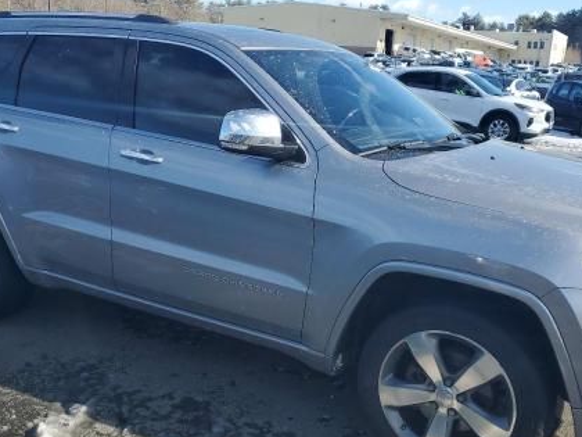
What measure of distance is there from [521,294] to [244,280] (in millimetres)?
1267

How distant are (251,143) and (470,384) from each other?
4.49ft

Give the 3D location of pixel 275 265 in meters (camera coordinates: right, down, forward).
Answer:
(-0.07, 0.22, 3.17)

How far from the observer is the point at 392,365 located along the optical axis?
118 inches

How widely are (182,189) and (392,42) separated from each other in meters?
69.9

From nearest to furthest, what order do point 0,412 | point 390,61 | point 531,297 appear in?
1. point 531,297
2. point 0,412
3. point 390,61

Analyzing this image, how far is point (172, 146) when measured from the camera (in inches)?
136

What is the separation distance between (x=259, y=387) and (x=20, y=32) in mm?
2496

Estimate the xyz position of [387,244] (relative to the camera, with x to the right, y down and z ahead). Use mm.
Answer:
(397, 109, 2861)

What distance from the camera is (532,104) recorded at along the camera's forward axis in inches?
631

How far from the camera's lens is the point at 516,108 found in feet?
51.5

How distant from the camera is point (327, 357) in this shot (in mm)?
3126

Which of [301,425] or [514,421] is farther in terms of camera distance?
[301,425]

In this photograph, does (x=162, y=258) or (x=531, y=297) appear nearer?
(x=531, y=297)

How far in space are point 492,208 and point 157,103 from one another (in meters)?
1.78

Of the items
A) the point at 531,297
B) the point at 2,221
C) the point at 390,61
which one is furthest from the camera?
the point at 390,61

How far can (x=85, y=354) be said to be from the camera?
4085mm

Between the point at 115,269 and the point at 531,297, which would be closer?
the point at 531,297

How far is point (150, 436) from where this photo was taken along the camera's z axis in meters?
3.26

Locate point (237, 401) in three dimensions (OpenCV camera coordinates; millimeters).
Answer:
(-278, 954, 3603)

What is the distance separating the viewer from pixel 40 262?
4.01 metres

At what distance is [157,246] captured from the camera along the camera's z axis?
3501 millimetres

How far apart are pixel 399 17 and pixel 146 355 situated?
67505 millimetres
